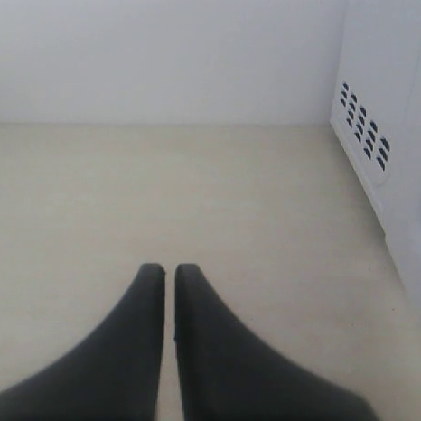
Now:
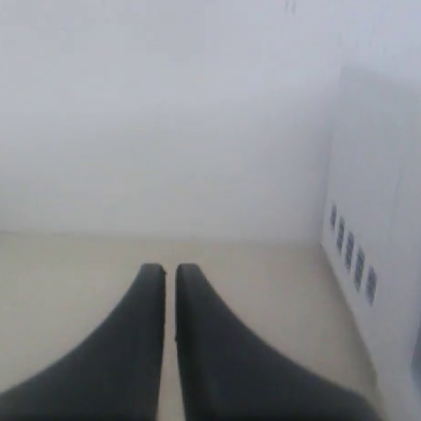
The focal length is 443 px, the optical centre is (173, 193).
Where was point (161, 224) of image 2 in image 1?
[162, 108]
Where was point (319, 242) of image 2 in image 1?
[328, 120]
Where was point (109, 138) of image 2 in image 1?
[102, 12]
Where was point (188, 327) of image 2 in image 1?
on the gripper
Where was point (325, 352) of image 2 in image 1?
[332, 221]
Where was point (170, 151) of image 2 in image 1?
[169, 24]
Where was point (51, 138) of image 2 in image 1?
[37, 14]
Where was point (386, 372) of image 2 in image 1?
[394, 234]
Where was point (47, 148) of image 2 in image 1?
[34, 26]
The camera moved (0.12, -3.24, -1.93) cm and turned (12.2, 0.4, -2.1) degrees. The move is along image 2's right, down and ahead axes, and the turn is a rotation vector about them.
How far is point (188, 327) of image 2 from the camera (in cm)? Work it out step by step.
Same point in image 1: it moves with the camera, so can't triangulate
Depth ≈ 8.0 cm
